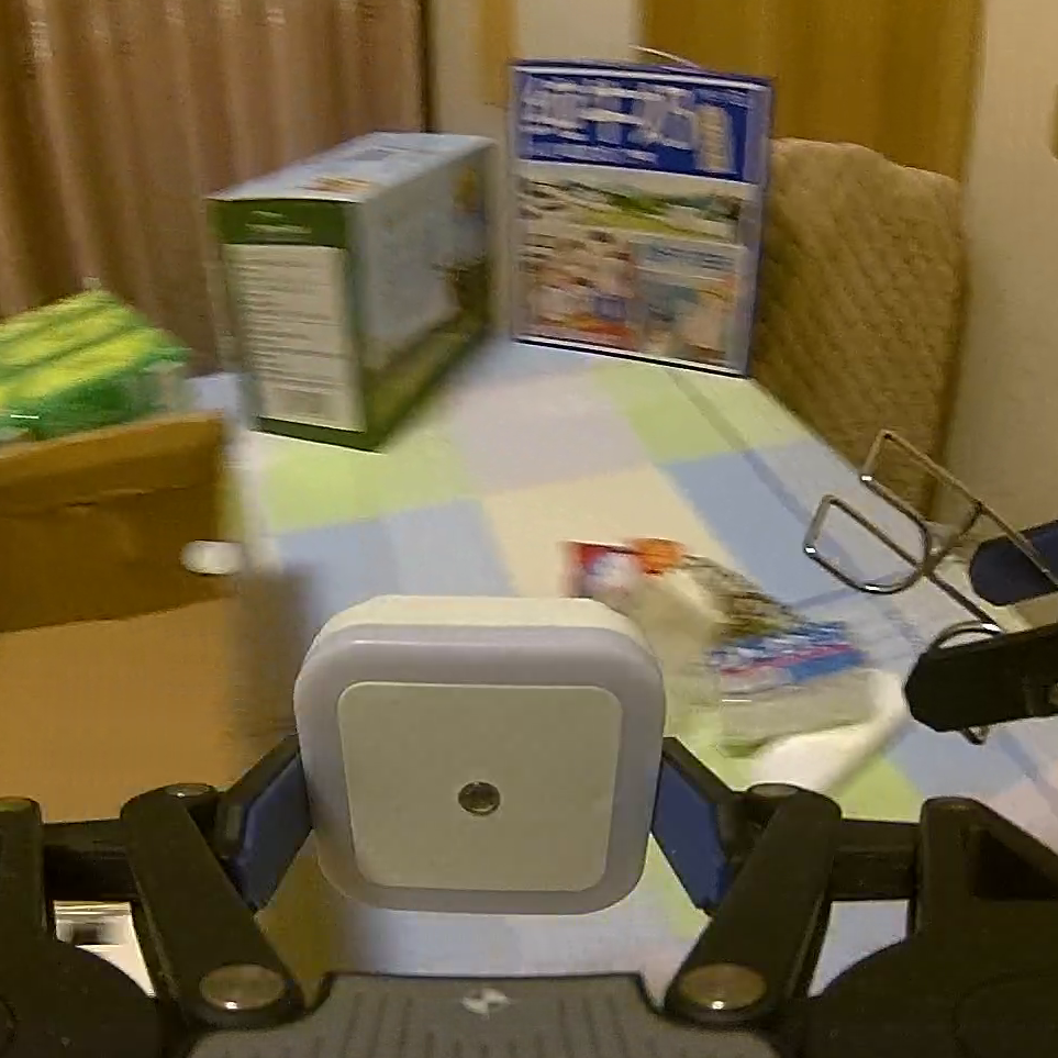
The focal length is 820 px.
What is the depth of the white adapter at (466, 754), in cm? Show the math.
True size ≈ 5.9 cm
Opposite edges: (301, 751), (659, 758)
Size in the image = √((659 - 301)² + (758 - 751)²) = 358 px
Depth = focal length × true size / size in the image = 820 × 5.9 / 358 = 13.5 cm
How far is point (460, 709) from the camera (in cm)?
12.7
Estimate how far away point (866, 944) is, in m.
0.303
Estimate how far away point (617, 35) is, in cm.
70.3
